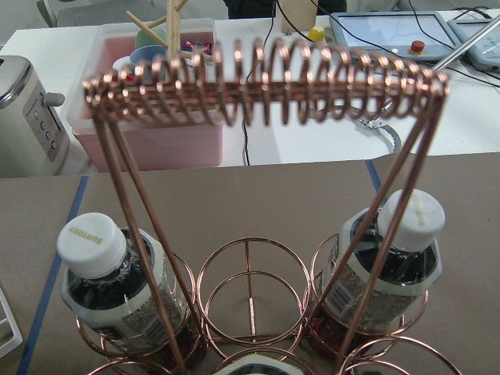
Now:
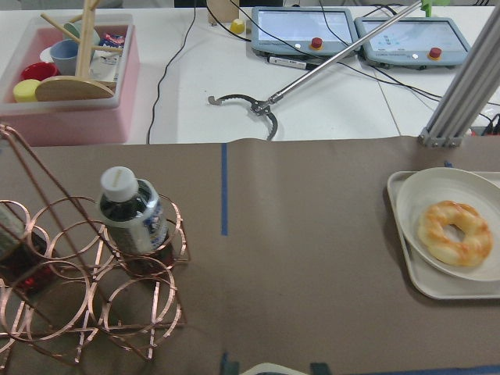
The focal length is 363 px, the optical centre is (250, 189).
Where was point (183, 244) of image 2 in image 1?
hidden
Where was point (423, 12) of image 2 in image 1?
out of view
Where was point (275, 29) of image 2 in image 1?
[365, 34]
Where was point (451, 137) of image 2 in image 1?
out of view
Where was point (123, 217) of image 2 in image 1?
[410, 278]
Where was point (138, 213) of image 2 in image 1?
[429, 269]
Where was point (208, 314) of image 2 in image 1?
out of view
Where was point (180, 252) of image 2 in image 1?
hidden
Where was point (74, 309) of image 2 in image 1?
out of view
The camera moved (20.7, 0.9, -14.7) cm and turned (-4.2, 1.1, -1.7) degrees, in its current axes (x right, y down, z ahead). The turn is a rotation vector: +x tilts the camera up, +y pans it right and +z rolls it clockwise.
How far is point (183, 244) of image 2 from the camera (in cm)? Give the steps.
In image 1: hidden, so can't triangulate
Depth ≈ 53.4 cm
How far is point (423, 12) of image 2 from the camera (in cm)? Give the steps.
In image 1: out of view, so can't triangulate
Depth ≈ 110.0 cm
